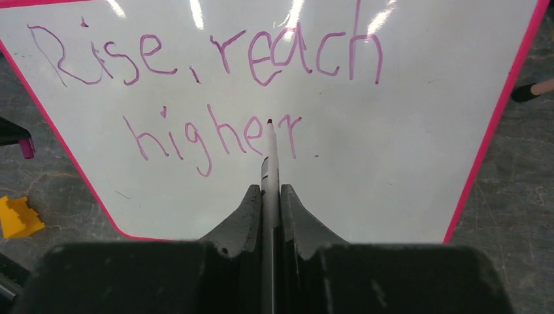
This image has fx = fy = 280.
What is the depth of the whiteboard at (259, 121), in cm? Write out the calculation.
Real size ≈ 41.7 cm
Opposite edges: (48, 121), (497, 121)
Size in pixels = 497 - 48 = 449 px
Distance = focal length * real size / size in pixels = 280 * 41.7 / 449 = 26.0 cm
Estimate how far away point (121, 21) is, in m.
0.220
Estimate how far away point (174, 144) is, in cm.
28.4
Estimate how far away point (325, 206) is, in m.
0.297
